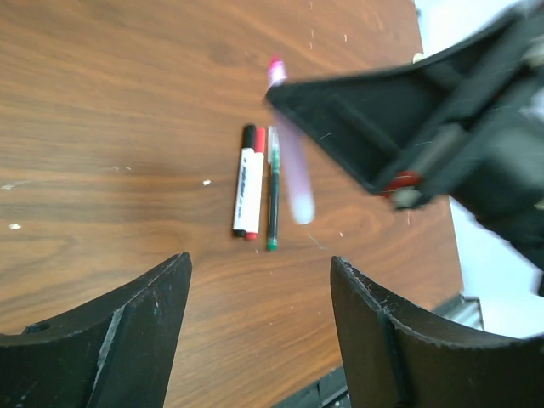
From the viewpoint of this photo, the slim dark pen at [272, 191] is 37 cm away.
